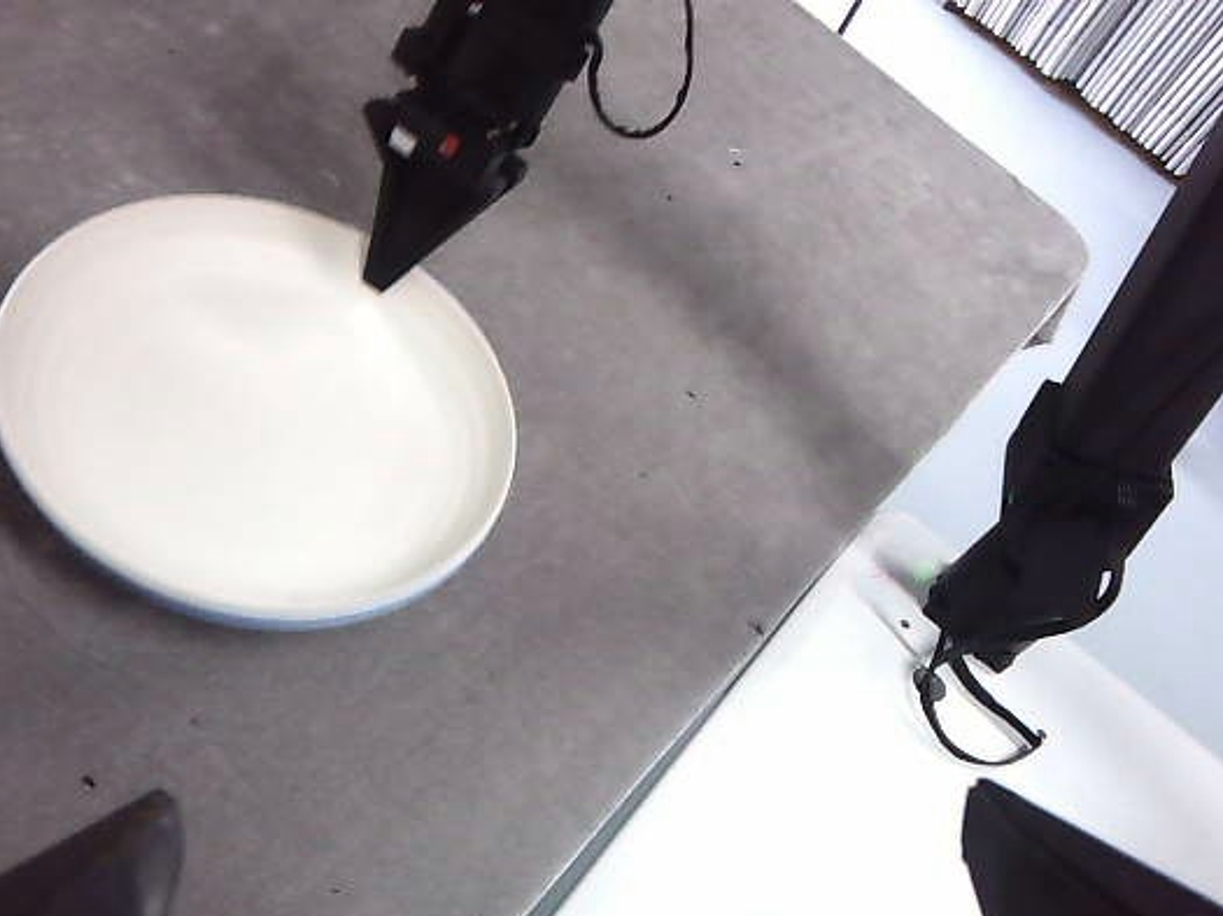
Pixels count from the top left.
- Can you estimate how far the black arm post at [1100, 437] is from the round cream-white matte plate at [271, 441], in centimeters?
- 38.5 cm
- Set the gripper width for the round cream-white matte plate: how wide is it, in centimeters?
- 22.5 cm
